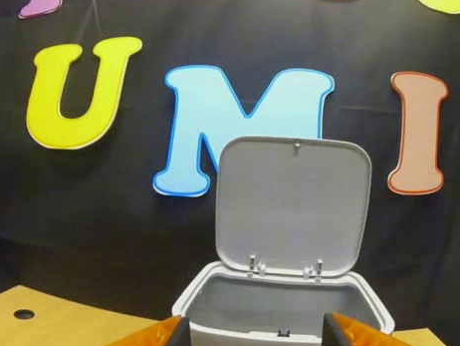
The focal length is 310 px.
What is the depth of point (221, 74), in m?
0.610
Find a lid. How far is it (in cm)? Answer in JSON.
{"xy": [295, 180], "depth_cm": 38.5}
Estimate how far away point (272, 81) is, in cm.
60.7
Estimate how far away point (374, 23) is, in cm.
61.5
